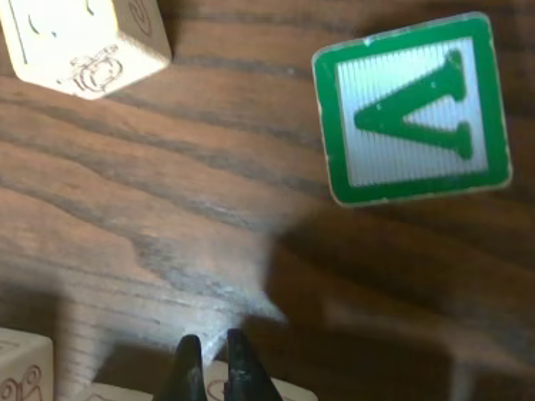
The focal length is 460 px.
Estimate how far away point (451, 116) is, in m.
0.079
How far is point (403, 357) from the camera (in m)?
0.111
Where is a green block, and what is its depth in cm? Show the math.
Pixel: (407, 79)
Edge pixels: (399, 31), (424, 196)
Apparent size = √((424 − 399)² + (196 − 31)²) = 167 px
Actual size ≈ 2.9 cm
Distance = focal length × actual size / apparent size = 460 × 2.9 / 167 = 8.0 cm
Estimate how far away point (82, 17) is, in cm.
10.4
